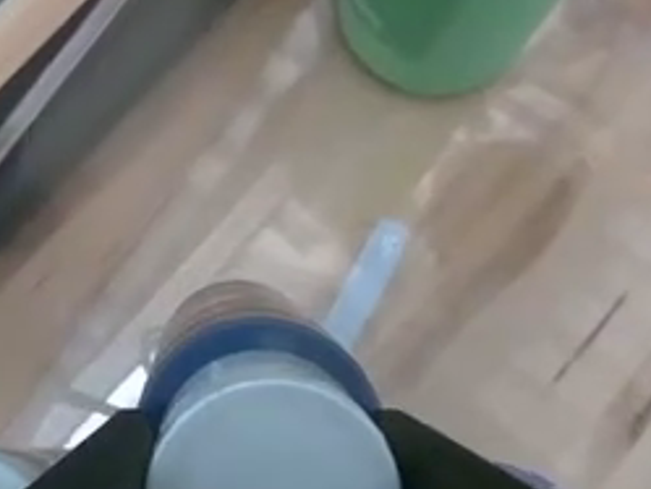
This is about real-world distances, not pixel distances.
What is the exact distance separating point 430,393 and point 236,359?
0.383 ft

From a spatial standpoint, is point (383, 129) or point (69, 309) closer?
point (69, 309)

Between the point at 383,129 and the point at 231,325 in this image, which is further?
the point at 383,129

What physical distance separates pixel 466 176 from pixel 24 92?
11.3cm

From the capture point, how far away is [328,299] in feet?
0.699

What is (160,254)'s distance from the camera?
0.210 meters

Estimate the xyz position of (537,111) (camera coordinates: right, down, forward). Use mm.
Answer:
(54, -34, 232)

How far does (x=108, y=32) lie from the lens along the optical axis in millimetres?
207

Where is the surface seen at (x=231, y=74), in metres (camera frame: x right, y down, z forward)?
(-0.025, -0.044, 0.224)

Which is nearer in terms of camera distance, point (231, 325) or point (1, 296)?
point (231, 325)

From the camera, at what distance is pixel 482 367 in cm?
21.4

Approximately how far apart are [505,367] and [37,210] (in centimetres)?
12.3

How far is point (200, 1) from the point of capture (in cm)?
22.2

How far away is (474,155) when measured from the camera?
227 millimetres

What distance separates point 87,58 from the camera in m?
0.205

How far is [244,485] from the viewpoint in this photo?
0.293 ft
